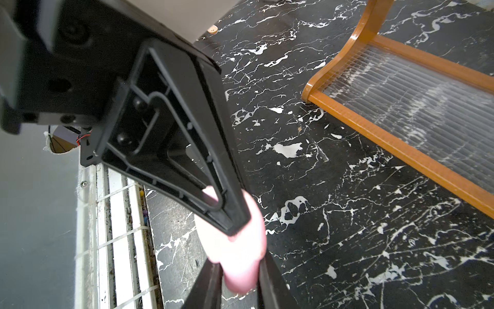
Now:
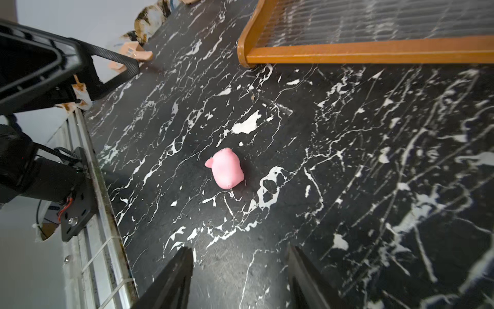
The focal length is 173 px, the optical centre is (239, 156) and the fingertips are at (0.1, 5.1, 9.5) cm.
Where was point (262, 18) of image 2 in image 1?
[334, 68]
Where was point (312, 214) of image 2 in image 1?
[318, 245]
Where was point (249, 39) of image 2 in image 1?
[318, 82]
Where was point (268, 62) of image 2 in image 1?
[323, 108]
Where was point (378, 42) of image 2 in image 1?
[410, 148]
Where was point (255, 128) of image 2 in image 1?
[294, 157]
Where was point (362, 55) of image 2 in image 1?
[397, 151]
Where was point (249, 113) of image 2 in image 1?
[293, 141]
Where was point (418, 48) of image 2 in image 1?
[434, 169]
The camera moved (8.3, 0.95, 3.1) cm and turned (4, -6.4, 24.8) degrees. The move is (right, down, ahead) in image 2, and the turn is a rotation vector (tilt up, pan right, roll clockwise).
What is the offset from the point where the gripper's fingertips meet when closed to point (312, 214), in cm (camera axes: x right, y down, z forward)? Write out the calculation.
Same point in image 1: (318, 245)
Lens distortion: small
Without the rotation = (318, 245) rotated by (-4, 6.4, -24.8) degrees = (382, 217)
Disparity in x = 382 - 312 = 70 px
Pixels from centre = 382 - 239 = 143 px
Depth = (focal length × move right - pixels from centre × move ahead) / disparity = (173 × 8.3 - 143 × 3.1) / 70 = (1435.9 - 443.3) / 70 = 992.6 / 70 = 14.2 cm
Right of the camera ≈ 6.0 cm
Down from the camera ≈ 4.5 cm
Offset = (right, down, depth) - fingertips = (6.0, 4.5, 14.2) - (0.1, 5.1, 9.5) = (5.9, -0.6, 4.7) cm
Between the fingers? no
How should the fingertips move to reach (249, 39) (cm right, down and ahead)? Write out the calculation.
Same point in image 1: (318, 82)
Lens distortion: small
Without the rotation = (318, 82) rotated by (-4, 6.4, -24.8) degrees = (302, 62)
Disparity in x = 302 - 249 = 53 px
Pixels from centre = 302 - 239 = 63 px
Depth = (focal length × move right - pixels from centre × move ahead) / disparity = (173 × 8.3 - 63 × 3.1) / 53 = (1435.9 - 195.3) / 53 = 1240.6 / 53 = 23.4 cm
Right of the camera ≈ 1.3 cm
Down from the camera ≈ -14.8 cm
Offset = (right, down, depth) - fingertips = (1.3, -14.8, 23.4) - (0.1, 5.1, 9.5) = (1.2, -19.9, 13.9) cm
Between the fingers? no
